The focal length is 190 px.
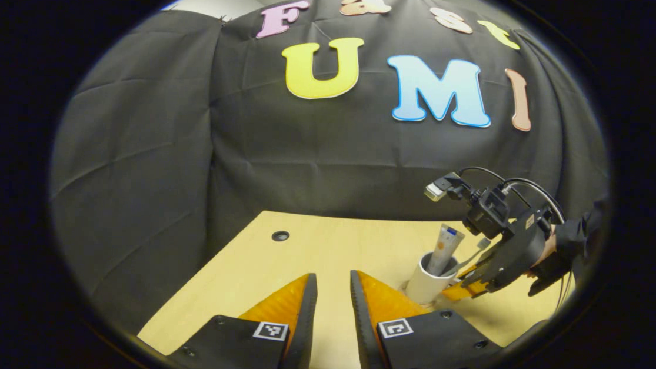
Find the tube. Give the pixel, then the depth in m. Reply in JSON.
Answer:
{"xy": [443, 249], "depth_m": 0.292}

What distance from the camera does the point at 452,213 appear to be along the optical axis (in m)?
0.731

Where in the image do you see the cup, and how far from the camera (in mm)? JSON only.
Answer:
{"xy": [426, 281], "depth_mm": 293}

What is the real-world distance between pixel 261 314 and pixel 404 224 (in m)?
0.703

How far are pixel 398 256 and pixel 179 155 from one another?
3.531 ft

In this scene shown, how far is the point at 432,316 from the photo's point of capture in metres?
0.060

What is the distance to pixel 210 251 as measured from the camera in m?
1.011

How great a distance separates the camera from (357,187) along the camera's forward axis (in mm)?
795

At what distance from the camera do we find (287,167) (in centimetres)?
83.2

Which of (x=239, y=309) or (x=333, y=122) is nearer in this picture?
(x=239, y=309)

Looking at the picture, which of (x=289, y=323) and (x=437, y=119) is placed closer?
(x=289, y=323)

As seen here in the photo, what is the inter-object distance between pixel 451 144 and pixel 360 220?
530 millimetres

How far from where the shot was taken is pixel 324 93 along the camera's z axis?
68.8cm

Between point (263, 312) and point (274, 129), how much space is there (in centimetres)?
81.6

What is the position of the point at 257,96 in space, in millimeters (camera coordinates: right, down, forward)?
(-327, -468, 743)

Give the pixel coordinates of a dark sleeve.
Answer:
(570, 237)

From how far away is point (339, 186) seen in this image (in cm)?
81.0

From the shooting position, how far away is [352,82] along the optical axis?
64.9 centimetres

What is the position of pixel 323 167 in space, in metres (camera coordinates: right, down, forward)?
(-0.017, -0.083, 0.796)

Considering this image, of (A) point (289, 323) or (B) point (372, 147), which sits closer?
(A) point (289, 323)
